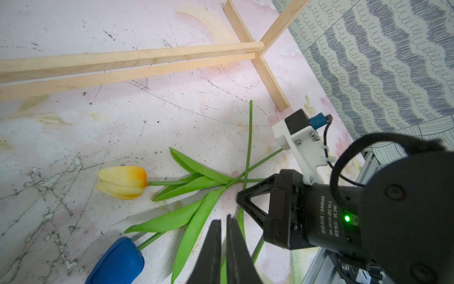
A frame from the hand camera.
(1) How far to go forward till I'm level with the flowers at 196,183?
1: 215 millimetres 2: 101 millimetres 3: 457 millimetres
Solution: 2: 101 millimetres
(2) Whether the flowers at 196,183 is to the gripper's right.
1: No 2: Yes
Solution: 1: No
